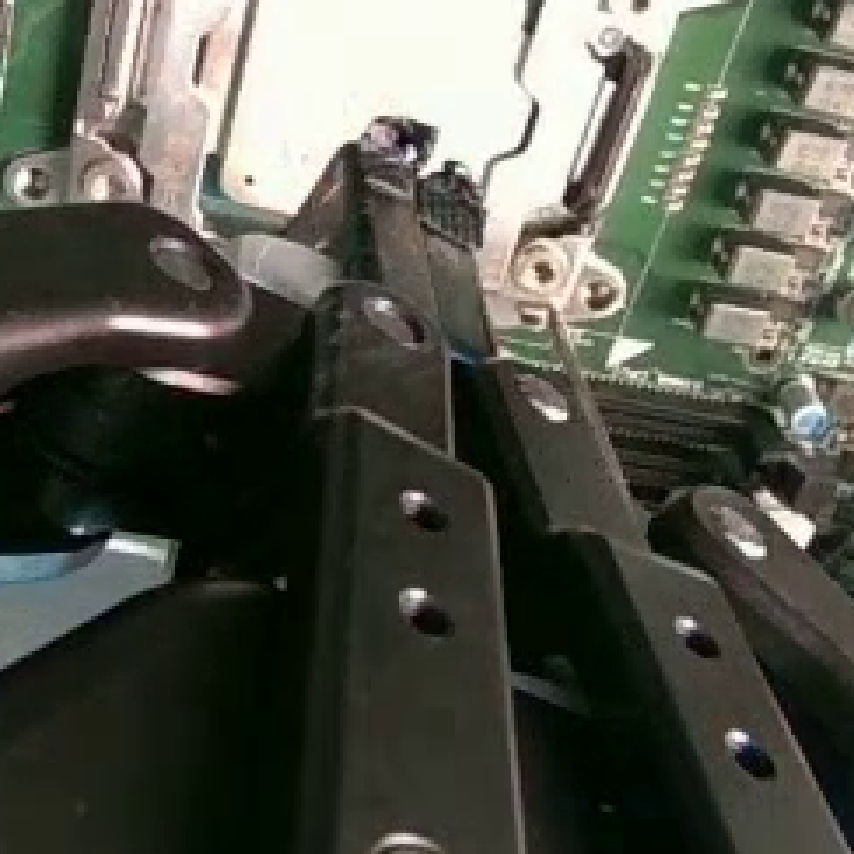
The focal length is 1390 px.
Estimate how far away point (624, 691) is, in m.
0.088
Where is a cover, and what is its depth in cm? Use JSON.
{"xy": [120, 54], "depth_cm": 20.3}
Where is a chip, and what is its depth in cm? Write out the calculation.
Location: (358, 40)
Edges: (244, 62), (524, 122)
Size in the image = √((524 − 244)² + (122 − 62)²) = 286 px
True size ≈ 4.3 cm
Depth = focal length × true size ÷ size in the image = 1390 × 4.3 ÷ 286 = 20.9 cm
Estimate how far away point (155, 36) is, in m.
0.202
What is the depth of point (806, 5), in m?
0.205
